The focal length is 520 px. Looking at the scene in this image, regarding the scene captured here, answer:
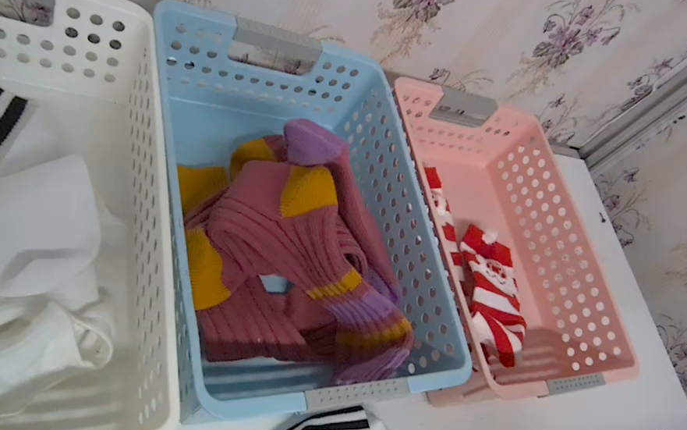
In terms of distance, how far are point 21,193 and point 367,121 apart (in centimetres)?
30.2

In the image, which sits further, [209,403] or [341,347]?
[341,347]

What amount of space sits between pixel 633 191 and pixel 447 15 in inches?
17.25

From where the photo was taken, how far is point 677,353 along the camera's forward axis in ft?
2.446

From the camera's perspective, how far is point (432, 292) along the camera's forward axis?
1.393 feet

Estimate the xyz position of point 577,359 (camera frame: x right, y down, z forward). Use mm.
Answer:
(246, 144, 542)

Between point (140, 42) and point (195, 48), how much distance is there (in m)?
0.051

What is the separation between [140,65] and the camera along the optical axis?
40.7 centimetres

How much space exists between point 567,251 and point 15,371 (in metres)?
0.516

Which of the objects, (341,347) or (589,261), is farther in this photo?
(589,261)

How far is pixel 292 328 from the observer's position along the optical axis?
15.12 inches

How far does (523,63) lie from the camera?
0.695 metres

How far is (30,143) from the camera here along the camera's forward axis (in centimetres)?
38.9

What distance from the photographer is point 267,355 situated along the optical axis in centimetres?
38.0

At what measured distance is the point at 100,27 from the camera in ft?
1.301

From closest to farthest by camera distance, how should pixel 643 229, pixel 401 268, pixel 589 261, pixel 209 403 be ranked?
pixel 209 403
pixel 401 268
pixel 589 261
pixel 643 229

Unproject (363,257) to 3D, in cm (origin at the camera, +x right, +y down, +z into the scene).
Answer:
(1.6, 3.4, 42.0)

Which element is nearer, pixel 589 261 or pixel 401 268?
pixel 401 268

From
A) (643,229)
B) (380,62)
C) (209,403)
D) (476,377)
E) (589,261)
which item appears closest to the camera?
(209,403)

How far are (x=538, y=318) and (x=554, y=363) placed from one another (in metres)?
0.049

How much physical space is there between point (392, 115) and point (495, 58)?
0.826 feet

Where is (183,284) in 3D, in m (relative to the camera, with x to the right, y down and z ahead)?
(-0.094, 0.039, 0.306)

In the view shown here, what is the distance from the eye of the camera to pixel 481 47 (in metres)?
0.653
